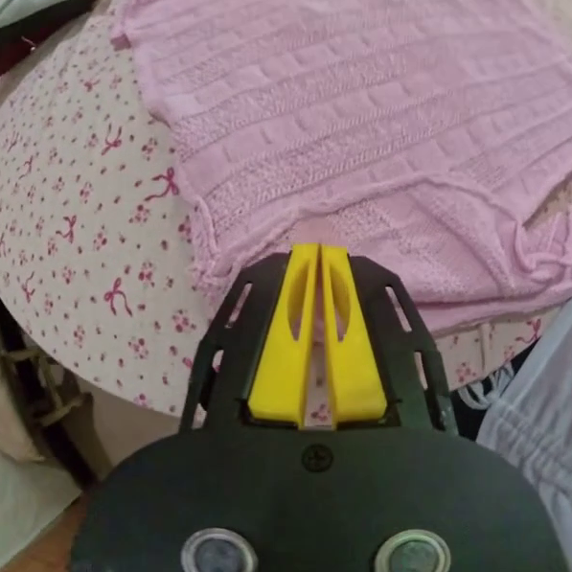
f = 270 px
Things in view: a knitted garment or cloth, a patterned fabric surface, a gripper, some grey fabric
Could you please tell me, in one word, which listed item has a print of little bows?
Surface

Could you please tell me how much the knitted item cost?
I'm sorry, but I can't tell its price from the photo.

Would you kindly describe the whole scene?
A pink knitted item lies on a rounded surface covered in pale fabric with a small floral and ribbon print. A black gripper with yellow fingers reaches in from the bottom of the view. Some light grey fabric is visible on the right.

please estimate depth for the surface at 498,106
Answer in mm.
~156 mm

i need the depth for the point at 374,99
Answer in mm.
~166 mm

